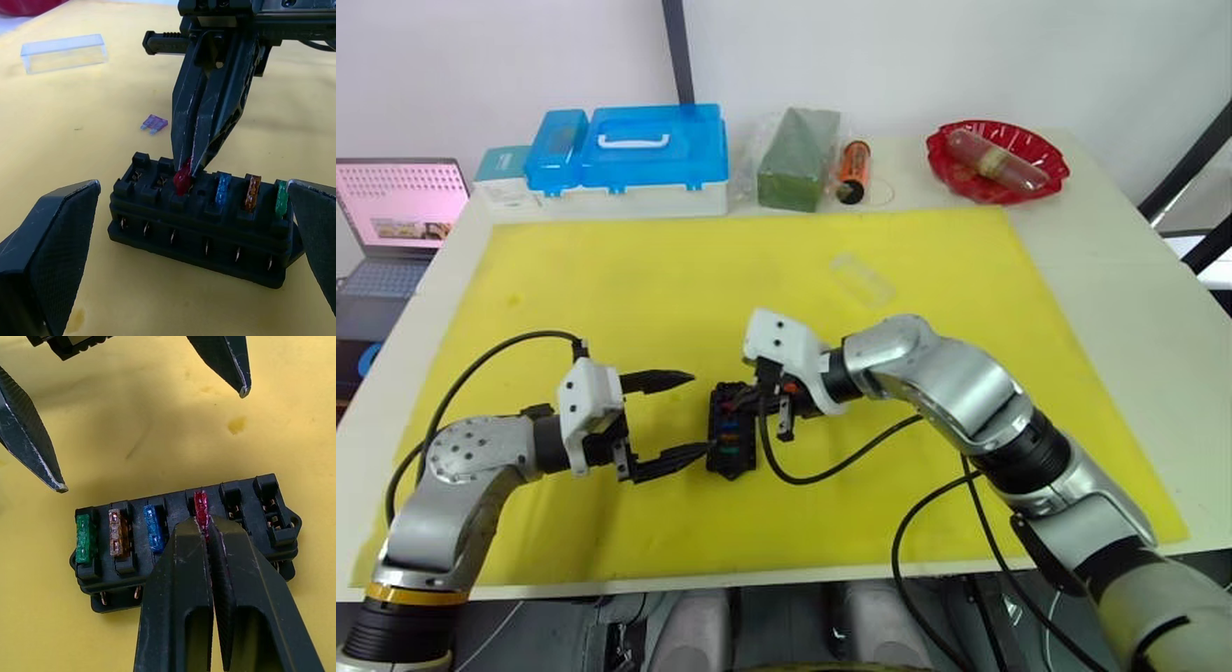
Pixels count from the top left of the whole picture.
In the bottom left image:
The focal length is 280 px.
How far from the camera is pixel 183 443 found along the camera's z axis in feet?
0.55

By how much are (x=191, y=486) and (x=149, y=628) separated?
0.10m

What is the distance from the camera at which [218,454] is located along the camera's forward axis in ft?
0.53

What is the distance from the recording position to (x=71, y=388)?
20.0 centimetres

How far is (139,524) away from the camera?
0.12 meters

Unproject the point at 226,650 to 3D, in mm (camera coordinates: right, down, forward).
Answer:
(14, 36, 66)

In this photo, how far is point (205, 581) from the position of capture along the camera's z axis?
63mm

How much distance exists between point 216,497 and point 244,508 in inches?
0.53

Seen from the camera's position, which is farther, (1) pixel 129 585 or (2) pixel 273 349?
(2) pixel 273 349

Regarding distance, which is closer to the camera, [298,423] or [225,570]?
[225,570]

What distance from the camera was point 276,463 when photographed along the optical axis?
0.15 meters

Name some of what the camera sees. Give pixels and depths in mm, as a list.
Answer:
- red fuse (201, 506): 114 mm

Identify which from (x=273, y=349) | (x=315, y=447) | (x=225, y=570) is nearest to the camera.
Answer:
(x=225, y=570)

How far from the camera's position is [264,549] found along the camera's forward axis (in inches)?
4.36

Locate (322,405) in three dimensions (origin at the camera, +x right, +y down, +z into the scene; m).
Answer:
(0.097, -0.062, 0.164)

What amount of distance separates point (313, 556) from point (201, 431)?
95 millimetres

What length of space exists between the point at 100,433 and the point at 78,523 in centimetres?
8.1

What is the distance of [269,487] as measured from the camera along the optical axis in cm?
11.7
